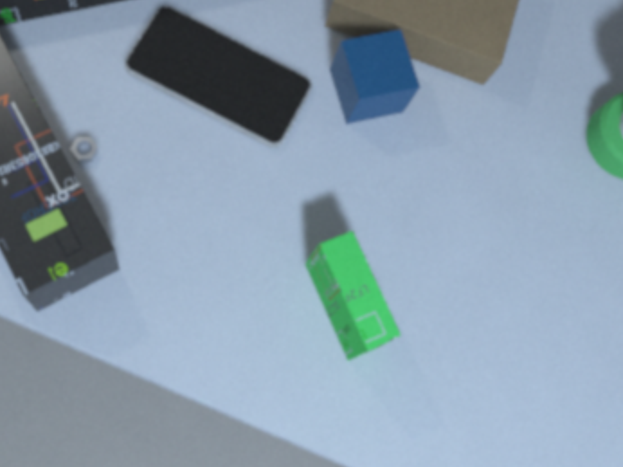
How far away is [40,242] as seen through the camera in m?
0.600

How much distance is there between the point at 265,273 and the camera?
694 millimetres

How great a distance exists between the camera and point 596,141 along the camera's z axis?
0.755m

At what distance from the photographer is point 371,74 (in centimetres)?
69.6

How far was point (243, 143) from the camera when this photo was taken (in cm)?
72.0

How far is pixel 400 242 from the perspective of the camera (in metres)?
0.721

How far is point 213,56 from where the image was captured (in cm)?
72.8

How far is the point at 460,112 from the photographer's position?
763 millimetres
